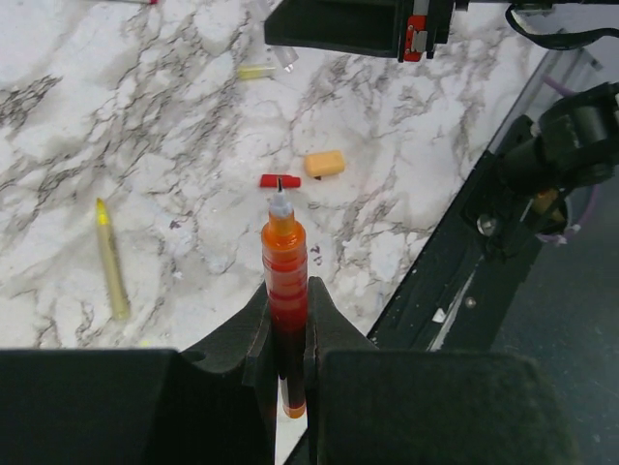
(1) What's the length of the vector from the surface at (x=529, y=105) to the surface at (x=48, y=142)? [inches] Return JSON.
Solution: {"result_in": 23.3}
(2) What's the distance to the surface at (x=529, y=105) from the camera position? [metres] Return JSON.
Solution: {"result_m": 0.539}
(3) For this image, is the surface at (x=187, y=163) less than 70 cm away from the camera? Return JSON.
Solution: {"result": true}
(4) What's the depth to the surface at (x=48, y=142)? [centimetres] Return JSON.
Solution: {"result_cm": 32.6}
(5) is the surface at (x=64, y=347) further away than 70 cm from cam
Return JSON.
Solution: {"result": false}
